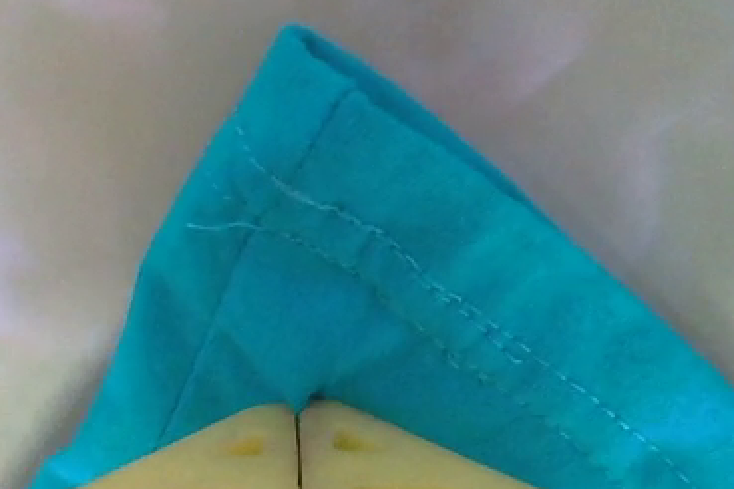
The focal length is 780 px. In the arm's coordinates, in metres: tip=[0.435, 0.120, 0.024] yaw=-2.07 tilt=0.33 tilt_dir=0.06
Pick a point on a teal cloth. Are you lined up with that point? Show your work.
Teal cloth: at (343, 255)
Spot straight below the gripper: (311, 401)
Offset right in the image ~ 0.005 m
Offset up in the image ~ 0.022 m
Image right, in the arm's axes = (cos(yaw), sin(yaw)) = (cos(-2.07), sin(-2.07)) = (-0.479, -0.878)
Image up, in the arm's axes = (-sin(yaw), cos(yaw)) = (0.878, -0.479)
Move = offset right * image right + offset up * image up = 0.005 * (-0.479, -0.878) + 0.022 * (0.878, -0.479) = (0.017, -0.015) m
New position = tip + move = (0.435, 0.120) + (0.017, -0.015) = (0.452, 0.105) m
Length of the move = sqrt(0.017**2 + (-0.015)**2) = 0.023 m
Lined up (within 0.02 m)? 0.023 >= 0.02, so no
